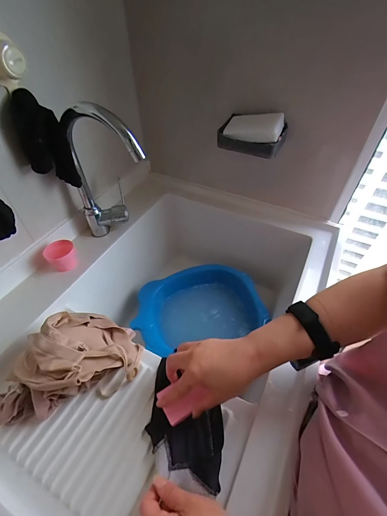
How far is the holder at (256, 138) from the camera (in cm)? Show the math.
Opposite edges: (217, 134), (286, 134)
Real size ≈ 14.8 cm
Apparent size = 286 − 217 = 69 px
Focal length ≈ 270 px
Distance from the camera = focal length × real size / apparent size = 270 × 14.8 / 69 = 57.9 cm
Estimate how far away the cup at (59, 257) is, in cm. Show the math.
Opposite edges: (42, 254), (76, 254)
Real size ≈ 7.2 cm
Apparent size = 76 − 42 = 34 px
Distance from the camera = focal length × real size / apparent size = 270 × 7.2 / 34 = 57.2 cm
